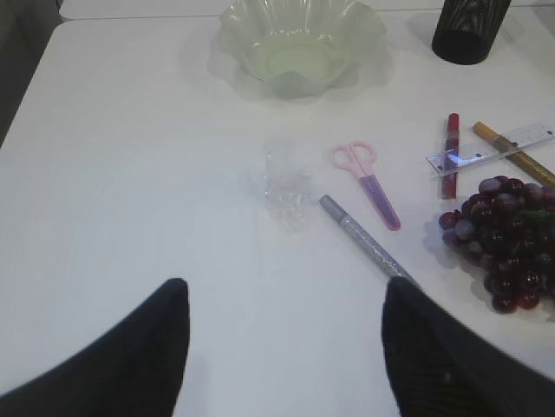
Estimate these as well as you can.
camera range to the silver glitter glue pen at (364, 239)	0.40 m
the crumpled plastic sheet at (286, 185) depth	0.46 m
the crumpled plastic sheet at (286, 185) / the pink scissors at (368, 177) distance	0.09 m
the silver glitter glue pen at (364, 239) → the point at (338, 342) length	0.10 m
more remote of the point at (338, 342) and the pink scissors at (368, 177)	the pink scissors at (368, 177)
the point at (130, 260) / the point at (143, 221) distance	0.04 m
